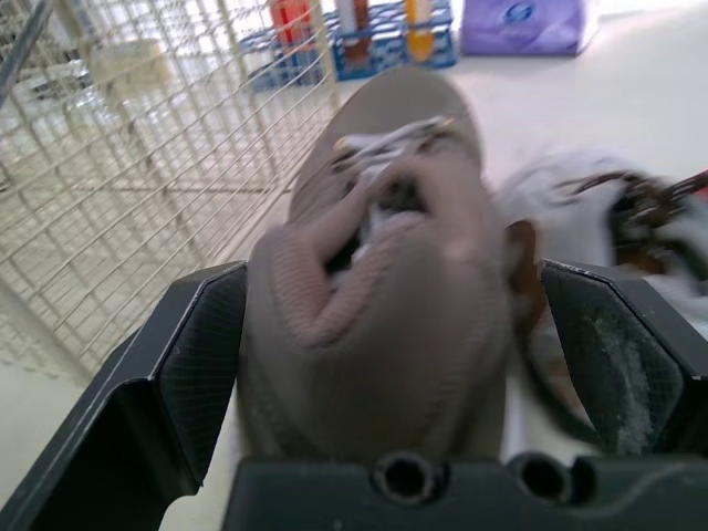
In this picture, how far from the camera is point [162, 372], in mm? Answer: about 61 millimetres
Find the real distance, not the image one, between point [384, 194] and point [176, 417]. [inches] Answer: about 3.1 inches
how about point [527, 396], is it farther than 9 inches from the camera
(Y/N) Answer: N
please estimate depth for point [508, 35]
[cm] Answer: about 41.1 centimetres
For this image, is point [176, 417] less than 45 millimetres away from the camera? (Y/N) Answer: N
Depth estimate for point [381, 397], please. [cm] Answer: about 7.0 centimetres
